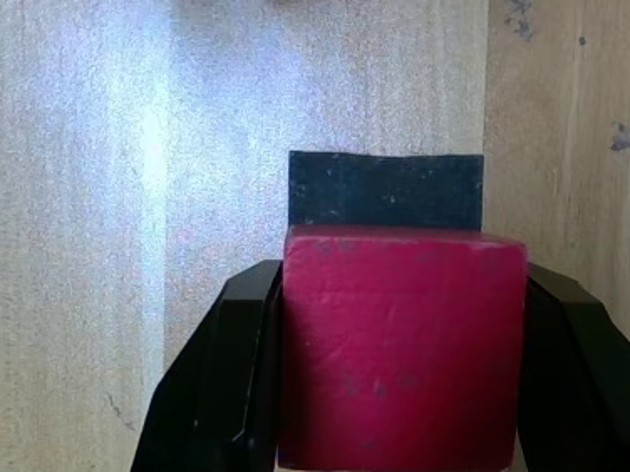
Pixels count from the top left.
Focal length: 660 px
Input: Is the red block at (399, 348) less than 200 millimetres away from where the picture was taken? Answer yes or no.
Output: yes
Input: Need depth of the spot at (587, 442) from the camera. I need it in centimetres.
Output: Depth: 9.1 centimetres.
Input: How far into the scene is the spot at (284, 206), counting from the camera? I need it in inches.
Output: It's about 6.9 inches away.
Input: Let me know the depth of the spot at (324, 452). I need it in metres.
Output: Depth: 0.116 metres.
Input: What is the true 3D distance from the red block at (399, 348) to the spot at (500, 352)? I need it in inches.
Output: The distance is about 0.7 inches.
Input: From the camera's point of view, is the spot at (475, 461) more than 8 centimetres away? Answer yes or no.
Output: yes
